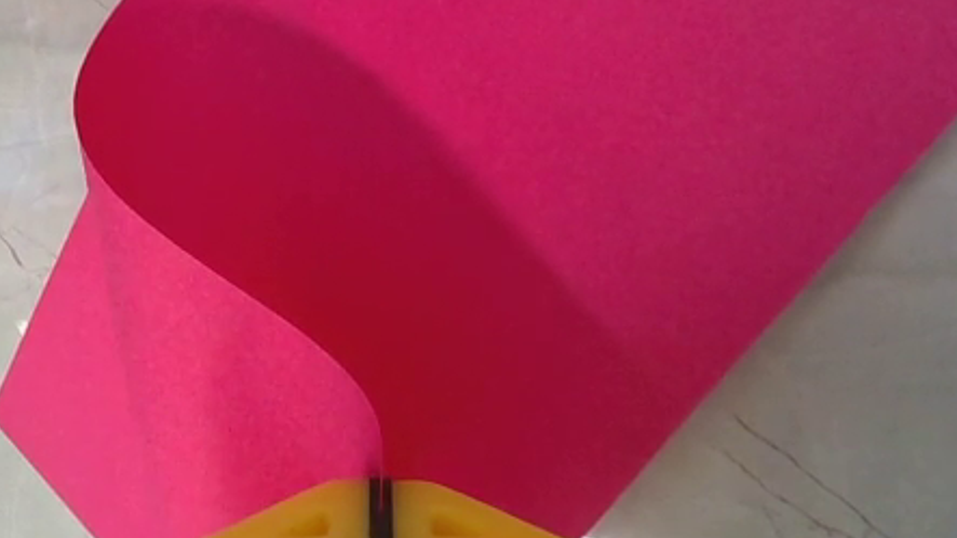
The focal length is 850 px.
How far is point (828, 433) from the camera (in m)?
0.09
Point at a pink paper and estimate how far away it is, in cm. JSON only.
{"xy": [569, 3], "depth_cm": 10.2}
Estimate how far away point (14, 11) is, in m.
0.15
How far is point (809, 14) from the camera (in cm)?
9.0
